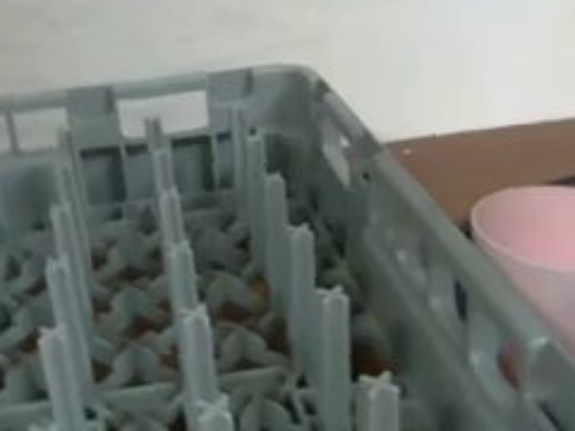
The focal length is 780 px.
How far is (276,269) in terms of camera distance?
427mm

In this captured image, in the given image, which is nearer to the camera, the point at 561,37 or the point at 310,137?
the point at 310,137

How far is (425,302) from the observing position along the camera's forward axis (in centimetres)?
34.1

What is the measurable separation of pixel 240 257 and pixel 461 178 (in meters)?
0.21

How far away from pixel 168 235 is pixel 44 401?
0.10 meters

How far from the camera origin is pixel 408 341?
0.36m

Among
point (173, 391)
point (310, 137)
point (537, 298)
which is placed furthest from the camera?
point (310, 137)

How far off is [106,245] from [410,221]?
0.721 ft

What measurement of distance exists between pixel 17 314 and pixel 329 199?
0.19 m

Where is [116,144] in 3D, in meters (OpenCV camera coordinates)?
(-0.119, -0.049, 0.527)

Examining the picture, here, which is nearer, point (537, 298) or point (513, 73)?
point (537, 298)

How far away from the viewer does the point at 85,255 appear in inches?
17.89

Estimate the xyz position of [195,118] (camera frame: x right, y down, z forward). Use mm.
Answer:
(-66, -69, 548)

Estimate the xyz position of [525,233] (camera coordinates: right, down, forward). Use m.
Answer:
(0.111, 0.009, 0.379)

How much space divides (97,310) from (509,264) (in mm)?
228

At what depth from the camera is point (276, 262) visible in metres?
0.43

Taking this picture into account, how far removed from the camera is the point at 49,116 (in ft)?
1.73

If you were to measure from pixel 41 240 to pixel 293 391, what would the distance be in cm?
22.2

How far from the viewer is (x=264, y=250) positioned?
18.02 inches

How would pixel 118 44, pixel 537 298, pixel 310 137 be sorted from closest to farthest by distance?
pixel 537 298
pixel 310 137
pixel 118 44

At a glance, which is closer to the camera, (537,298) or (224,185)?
(537,298)

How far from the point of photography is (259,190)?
0.47m

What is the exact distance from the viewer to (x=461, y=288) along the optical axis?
0.31 meters
